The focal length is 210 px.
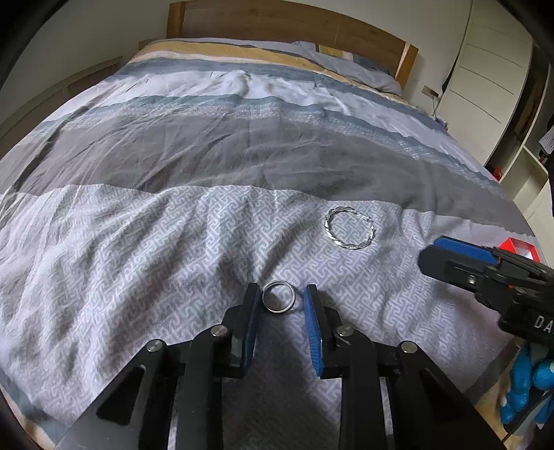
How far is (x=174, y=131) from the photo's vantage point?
0.662 ft

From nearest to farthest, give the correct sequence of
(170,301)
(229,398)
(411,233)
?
1. (229,398)
2. (170,301)
3. (411,233)

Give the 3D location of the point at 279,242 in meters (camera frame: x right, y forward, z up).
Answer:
(-0.001, 0.134, -0.005)

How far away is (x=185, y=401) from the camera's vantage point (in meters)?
0.041

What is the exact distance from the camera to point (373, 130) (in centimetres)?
34.2

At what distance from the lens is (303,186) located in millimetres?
174

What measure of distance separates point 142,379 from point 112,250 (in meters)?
0.091

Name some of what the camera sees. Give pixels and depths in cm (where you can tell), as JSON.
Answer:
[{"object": "red box", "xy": [519, 249]}, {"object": "striped duvet", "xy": [242, 145], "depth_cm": 19.9}, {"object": "wooden headboard", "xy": [277, 24]}, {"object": "twisted silver bracelet", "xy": [349, 228]}, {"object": "plain silver ring", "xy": [278, 296]}]

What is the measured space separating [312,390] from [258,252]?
0.273 feet

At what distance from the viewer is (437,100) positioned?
4.189 ft

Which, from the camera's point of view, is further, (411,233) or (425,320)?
(411,233)

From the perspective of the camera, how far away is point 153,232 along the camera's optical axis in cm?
11.8

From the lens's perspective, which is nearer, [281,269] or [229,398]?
[229,398]

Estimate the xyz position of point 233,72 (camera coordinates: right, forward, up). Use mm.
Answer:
(-138, 474, 473)

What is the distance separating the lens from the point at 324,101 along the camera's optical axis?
39.0cm

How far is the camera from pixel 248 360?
70 mm

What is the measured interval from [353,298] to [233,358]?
81 millimetres

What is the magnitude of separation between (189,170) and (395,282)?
0.599ft
